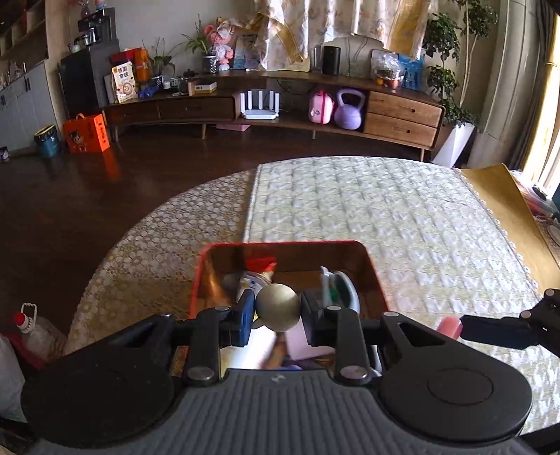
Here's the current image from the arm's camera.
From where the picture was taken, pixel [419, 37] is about 43.8 inches away.
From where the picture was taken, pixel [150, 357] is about 2.4 inches away.
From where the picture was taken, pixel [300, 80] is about 55.4 inches away.
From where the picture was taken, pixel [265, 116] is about 63.9 inches away.
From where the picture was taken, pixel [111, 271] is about 12.7 inches away.
